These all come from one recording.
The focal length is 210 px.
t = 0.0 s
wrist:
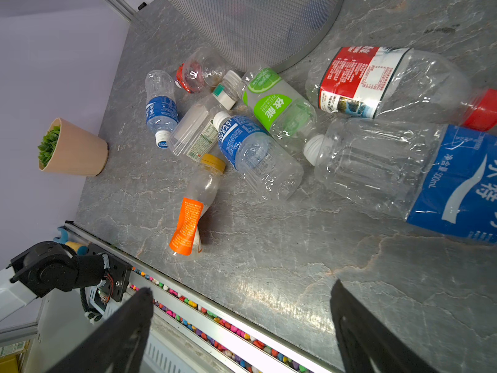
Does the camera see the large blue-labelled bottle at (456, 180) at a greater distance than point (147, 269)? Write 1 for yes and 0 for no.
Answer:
0
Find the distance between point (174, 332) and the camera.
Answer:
34.8 cm
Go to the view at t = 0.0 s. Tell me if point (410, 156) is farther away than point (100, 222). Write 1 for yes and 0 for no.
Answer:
0
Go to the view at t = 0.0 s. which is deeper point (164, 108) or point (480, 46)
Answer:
Point (164, 108)
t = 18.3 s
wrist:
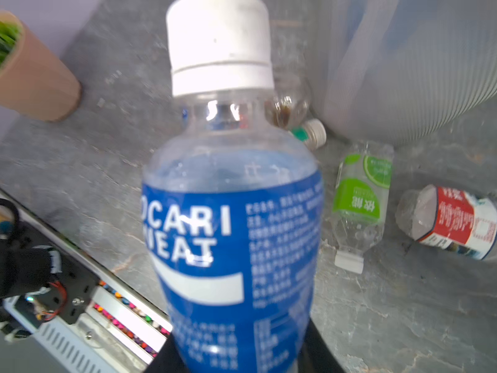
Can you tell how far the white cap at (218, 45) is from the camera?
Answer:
5.1 cm
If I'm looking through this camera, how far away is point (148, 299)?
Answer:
32.4 cm
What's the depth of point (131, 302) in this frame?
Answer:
32.8 cm
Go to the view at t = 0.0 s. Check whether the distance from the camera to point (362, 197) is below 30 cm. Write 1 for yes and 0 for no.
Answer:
1
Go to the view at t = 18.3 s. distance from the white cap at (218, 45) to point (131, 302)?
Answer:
38.7 cm
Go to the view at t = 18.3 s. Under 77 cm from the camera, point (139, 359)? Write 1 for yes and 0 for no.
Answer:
1
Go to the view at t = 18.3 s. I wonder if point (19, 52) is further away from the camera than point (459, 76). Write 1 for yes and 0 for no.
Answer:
1
